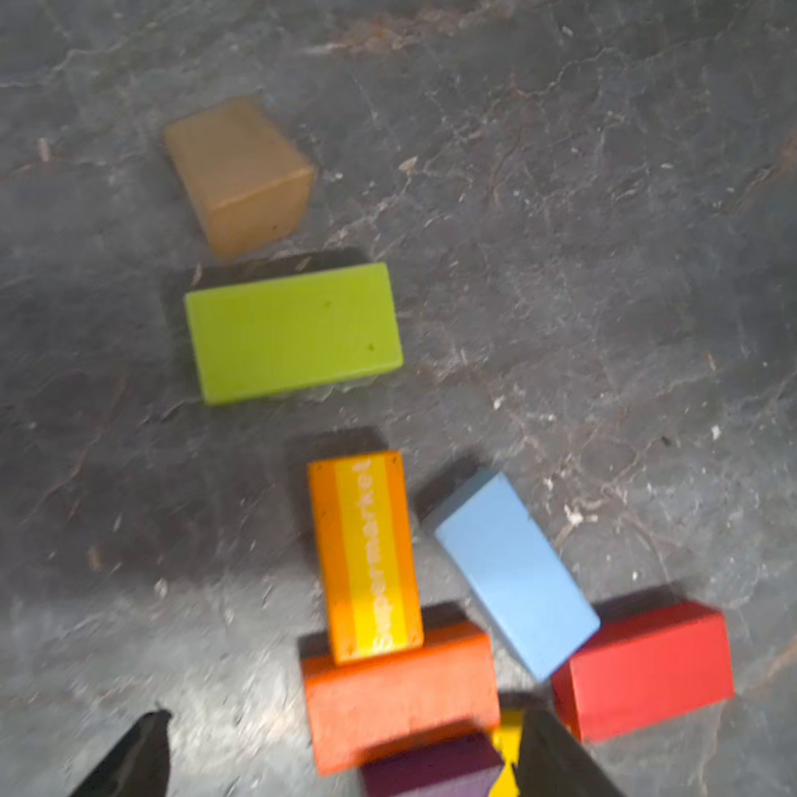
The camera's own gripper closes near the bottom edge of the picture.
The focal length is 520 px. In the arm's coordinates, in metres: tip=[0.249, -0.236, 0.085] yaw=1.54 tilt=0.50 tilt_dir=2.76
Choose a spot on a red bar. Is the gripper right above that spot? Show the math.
Red bar: at (646, 670)
Going straight down, the gripper lands at: (298, 618)
Error right in the picture ≈ 0.117 m
Error up in the picture ≈ -0.018 m
Picture right, in the arm's axes = (cos(yaw), sin(yaw)) = (cos(1.54), sin(1.54)) = (0.031, 1.000)
Picture up, in the arm's axes = (-sin(yaw), cos(yaw)) = (-1.000, 0.031)
Move = error right · picture right + error up · picture up = 0.117 · (0.031, 1.000) + (-0.018) · (-1.000, 0.031) = (0.022, 0.116) m
Goal = tip + move = (0.249, -0.236) + (0.022, 0.116) = (0.271, -0.120) m
Distance to move = √(0.022² + 0.116²) = 0.118 m
Lined up (within 0.02 m)? 0.118 ≥ 0.02, so no
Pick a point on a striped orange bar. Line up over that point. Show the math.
Striped orange bar: at (366, 557)
Going straight down, the gripper lands at: (298, 618)
Error right in the picture ≈ 0.019 m
Error up in the picture ≈ 0.021 m
Picture right, in the arm's axes = (cos(yaw), sin(yaw)) = (cos(1.54), sin(1.54)) = (0.031, 1.000)
Picture up, in the arm's axes = (-sin(yaw), cos(yaw)) = (-1.000, 0.031)
Move = error right · picture right + error up · picture up = 0.019 · (0.031, 1.000) + 0.021 · (-1.000, 0.031) = (-0.020, 0.020) m
Goal = tip + move = (0.249, -0.236) + (-0.020, 0.020) = (0.229, -0.216) m
Distance to move = √((-0.020)² + 0.020²) = 0.028 m
Lined up to begin with (within 0.02 m)? 0.028 ≥ 0.02, so no
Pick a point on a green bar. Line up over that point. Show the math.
Green bar: at (292, 331)
Going straight down, the gripper lands at: (298, 618)
Error right in the picture ≈ -0.003 m
Error up in the picture ≈ 0.084 m
Picture right, in the arm's axes = (cos(yaw), sin(yaw)) = (cos(1.54), sin(1.54)) = (0.031, 1.000)
Picture up, in the arm's axes = (-sin(yaw), cos(yaw)) = (-1.000, 0.031)
Move = error right · picture right + error up · picture up = -0.003 · (0.031, 1.000) + 0.084 · (-1.000, 0.031) = (-0.084, 0.000) m
Goal = tip + move = (0.249, -0.236) + (-0.084, 0.000) = (0.165, -0.236) m
Distance to move = √((-0.084)² + 0.000²) = 0.084 m
Lined up to begin with (within 0.02 m)? 0.084 ≥ 0.02, so no
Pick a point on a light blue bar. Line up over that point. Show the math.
Light blue bar: at (513, 570)
Going straight down, the gripper lands at: (298, 618)
Error right in the picture ≈ 0.068 m
Error up in the picture ≈ 0.015 m
Picture right, in the arm's axes = (cos(yaw), sin(yaw)) = (cos(1.54), sin(1.54)) = (0.031, 1.000)
Picture up, in the arm's axes = (-sin(yaw), cos(yaw)) = (-1.000, 0.031)
Move = error right · picture right + error up · picture up = 0.068 · (0.031, 1.000) + 0.015 · (-1.000, 0.031) = (-0.013, 0.068) m
Goal = tip + move = (0.249, -0.236) + (-0.013, 0.068) = (0.236, -0.168) m
Distance to move = √((-0.013)² + 0.068²) = 0.069 m
Lined up to begin with (within 0.02 m)? 0.069 ≥ 0.02, so no
